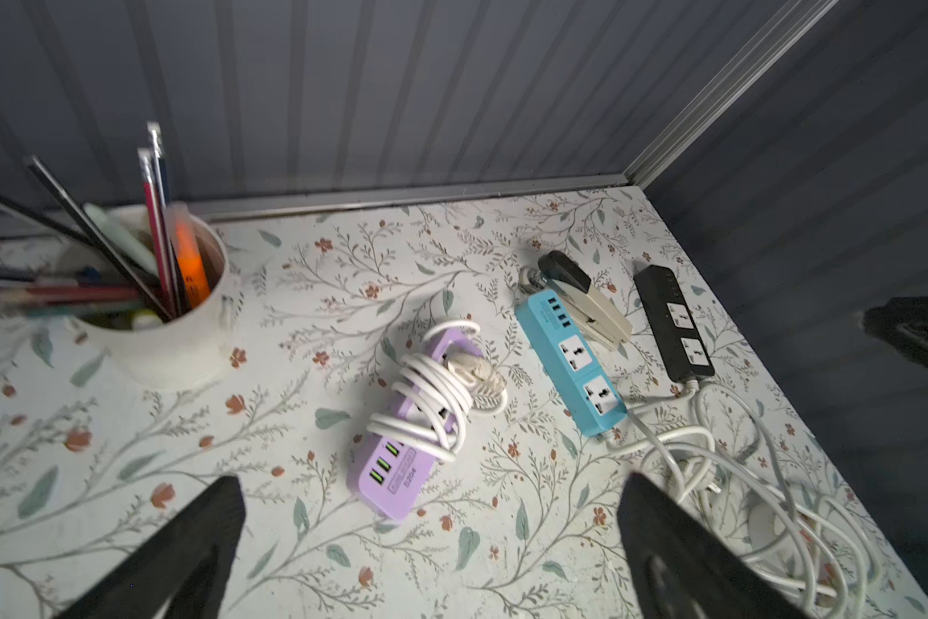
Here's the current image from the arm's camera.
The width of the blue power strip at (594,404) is 5.7 cm.
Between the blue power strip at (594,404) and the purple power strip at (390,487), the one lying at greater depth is the blue power strip.
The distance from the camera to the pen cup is 26.9 cm.
